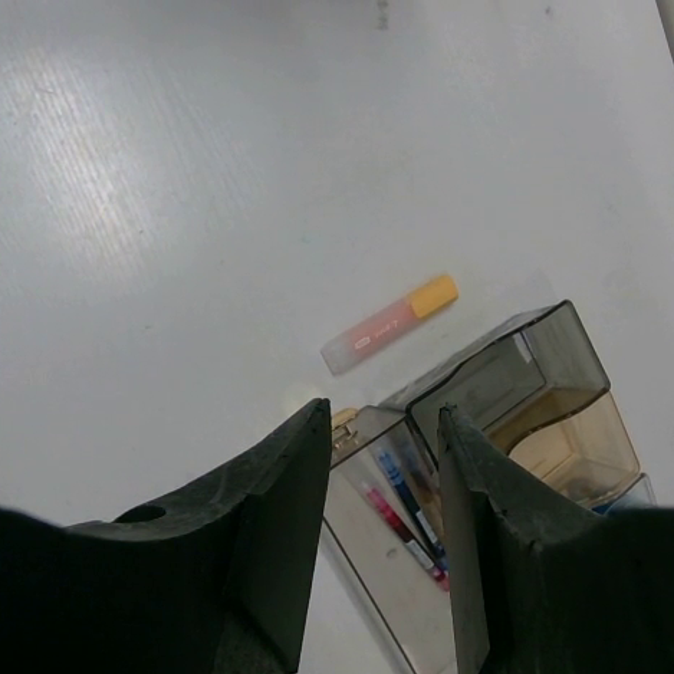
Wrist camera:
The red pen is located 30.2 centimetres from the end effector's fingertips.
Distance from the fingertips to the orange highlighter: 26.9 centimetres.
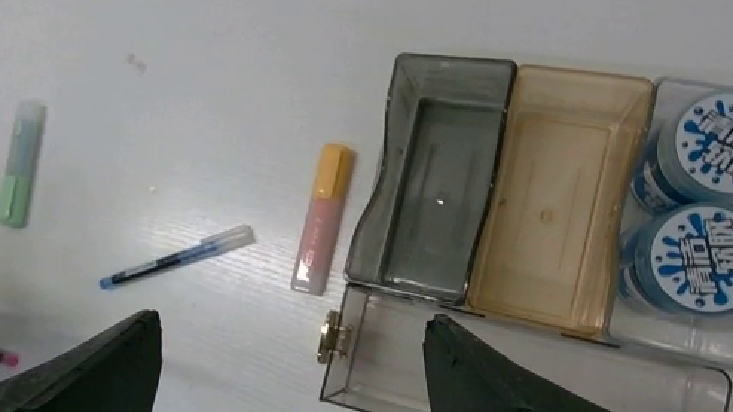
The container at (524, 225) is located 31.2 centimetres from the end effector's fingertips.
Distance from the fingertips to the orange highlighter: 30.0 centimetres.
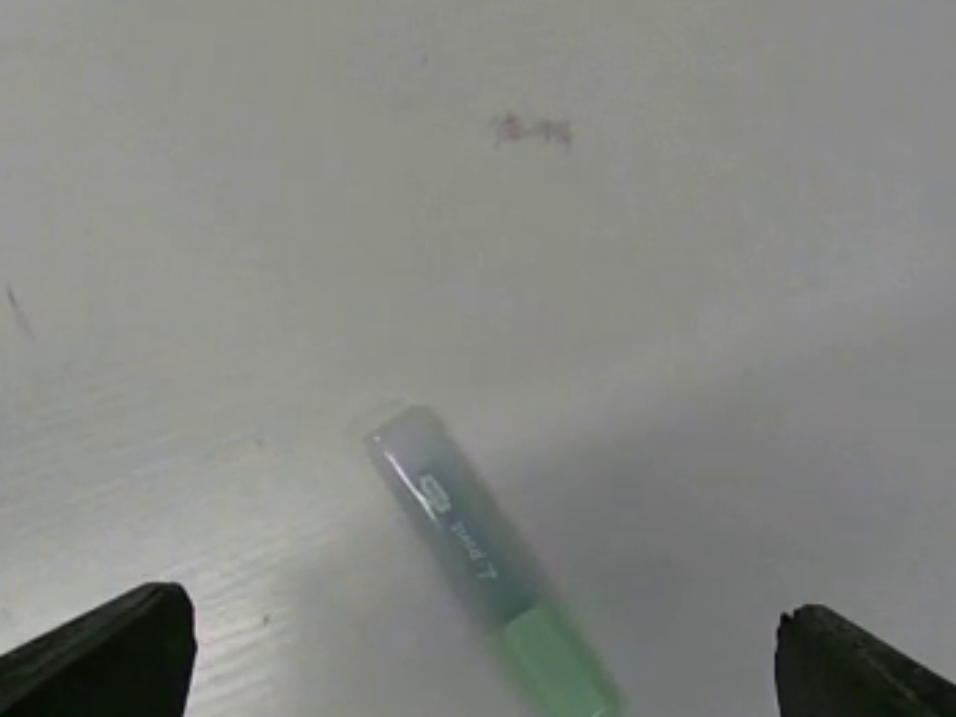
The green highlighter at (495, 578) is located 19.0 centimetres from the end effector's fingertips.
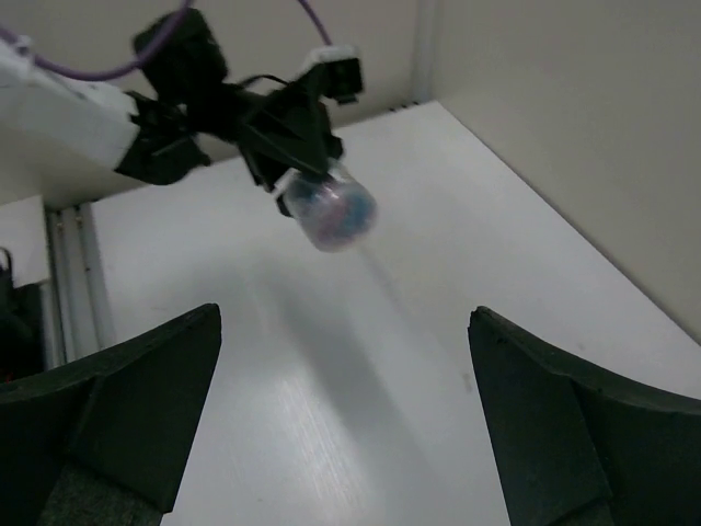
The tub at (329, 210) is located 17.2 centimetres from the end effector's fingertips.
